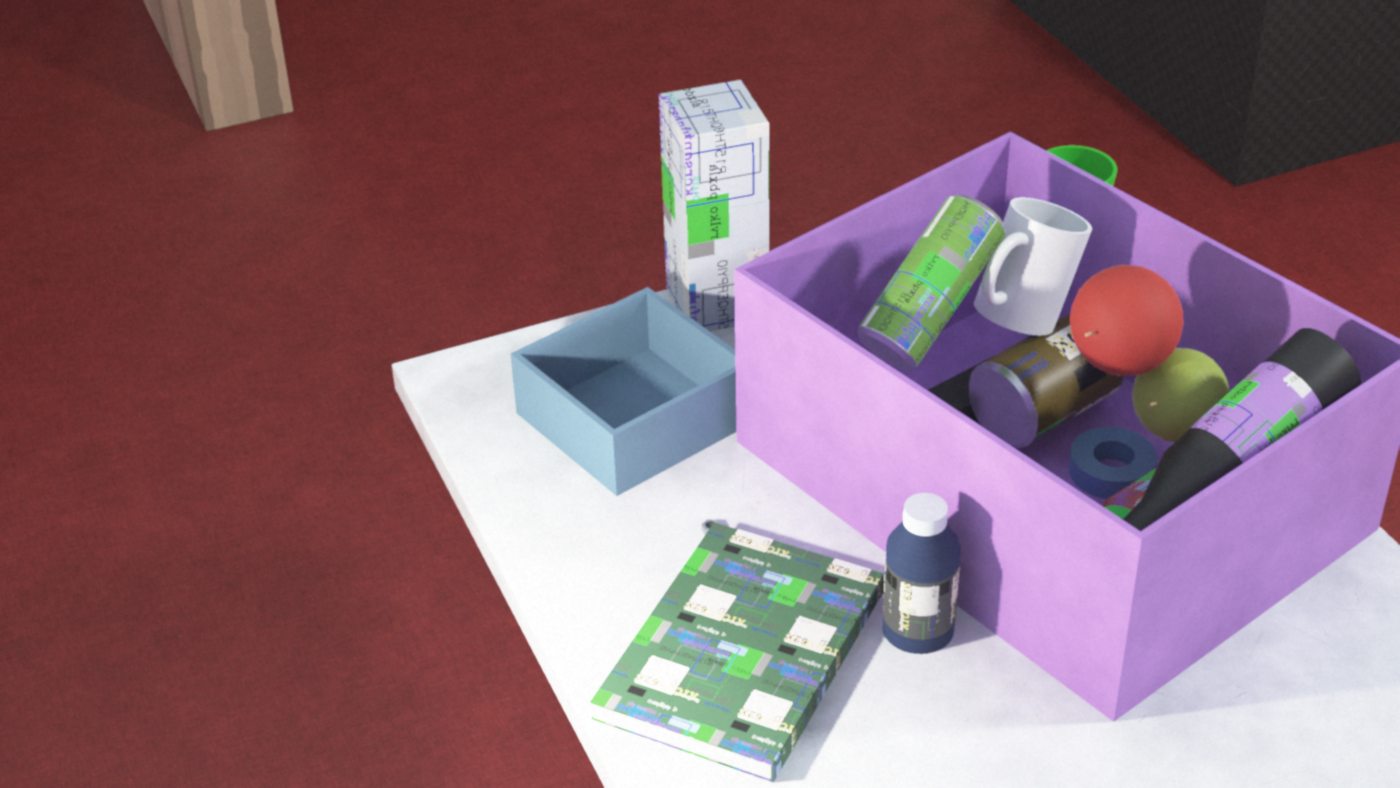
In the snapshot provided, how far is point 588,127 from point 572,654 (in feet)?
6.665

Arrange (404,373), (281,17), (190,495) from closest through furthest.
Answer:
(404,373), (190,495), (281,17)

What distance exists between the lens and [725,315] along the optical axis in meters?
1.758

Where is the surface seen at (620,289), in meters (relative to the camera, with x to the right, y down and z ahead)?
(-0.118, -0.155, 3.026)

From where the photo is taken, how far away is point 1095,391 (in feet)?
5.295

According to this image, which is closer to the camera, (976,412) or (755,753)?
(755,753)

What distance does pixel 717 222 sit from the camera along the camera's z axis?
1.696m

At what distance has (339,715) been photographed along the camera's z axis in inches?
93.27

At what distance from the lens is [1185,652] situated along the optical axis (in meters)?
1.424

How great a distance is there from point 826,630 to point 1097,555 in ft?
0.704

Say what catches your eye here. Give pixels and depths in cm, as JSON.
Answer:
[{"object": "bottle", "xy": [1250, 420], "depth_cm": 140.9}]

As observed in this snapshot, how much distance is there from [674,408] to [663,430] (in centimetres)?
2.0

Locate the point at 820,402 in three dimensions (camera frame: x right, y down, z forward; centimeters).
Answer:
(9.0, 0.6, 152.4)

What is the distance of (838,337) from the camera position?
1471 mm

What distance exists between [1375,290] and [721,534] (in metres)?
1.764

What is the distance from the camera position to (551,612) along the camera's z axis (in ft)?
4.913

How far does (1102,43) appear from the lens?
3.450 metres

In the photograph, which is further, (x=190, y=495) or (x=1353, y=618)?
(x=190, y=495)
